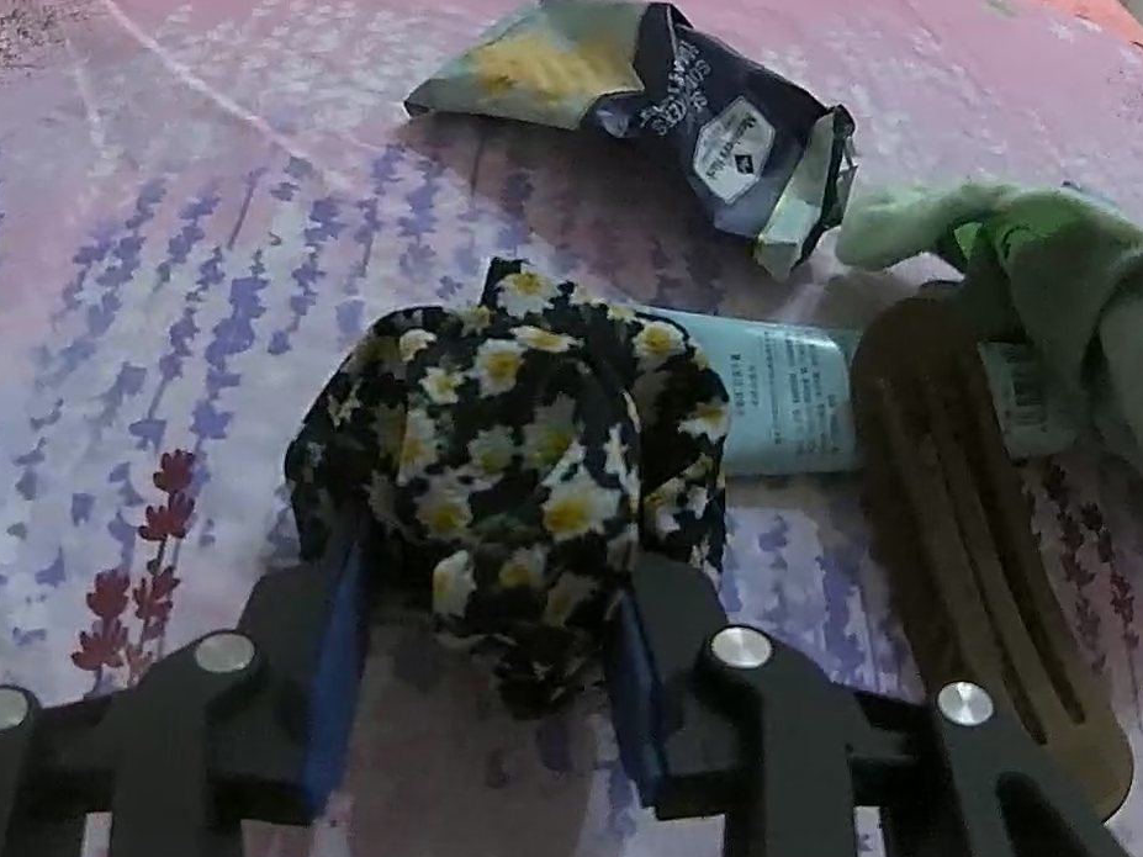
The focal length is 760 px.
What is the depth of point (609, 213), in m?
0.184
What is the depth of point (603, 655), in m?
0.093
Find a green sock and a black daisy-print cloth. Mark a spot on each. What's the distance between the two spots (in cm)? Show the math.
Green sock: at (1130, 316), depth ~ 9.9 cm
Black daisy-print cloth: at (513, 439), depth ~ 9.4 cm
Offset in the image plane ~ 11.4 cm
Depth offset = 9.9 - 9.4 = 0.5 cm
Distance = sqrt(offset in the image plane**2 + depth offset**2) = sqrt(11.4**2 + 0.5**2) = 11.4 cm
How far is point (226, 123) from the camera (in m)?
0.203
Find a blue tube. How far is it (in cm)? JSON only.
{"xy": [784, 390], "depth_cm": 14.0}
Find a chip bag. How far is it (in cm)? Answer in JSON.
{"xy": [686, 106], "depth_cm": 16.9}
